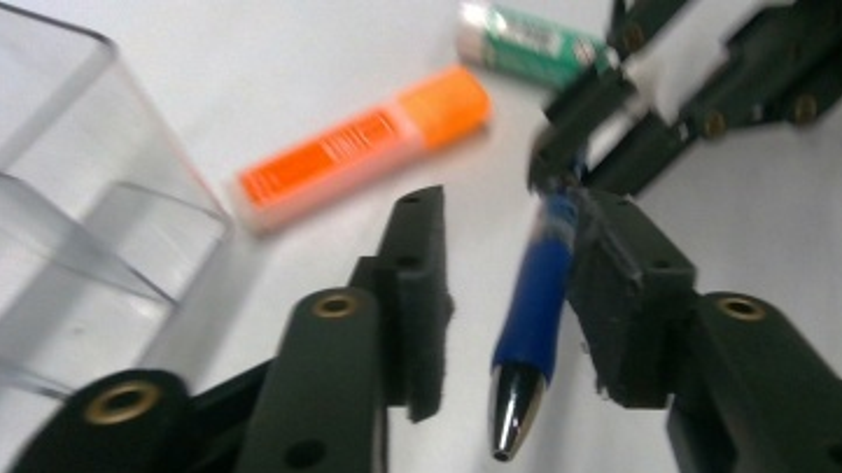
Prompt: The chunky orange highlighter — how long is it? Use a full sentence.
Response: The longest side of the chunky orange highlighter is approximately 11 cm.

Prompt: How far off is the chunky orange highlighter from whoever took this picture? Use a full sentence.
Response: The distance from the camera to the chunky orange highlighter is 21 cm.

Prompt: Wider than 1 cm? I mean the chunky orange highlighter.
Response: Yes.

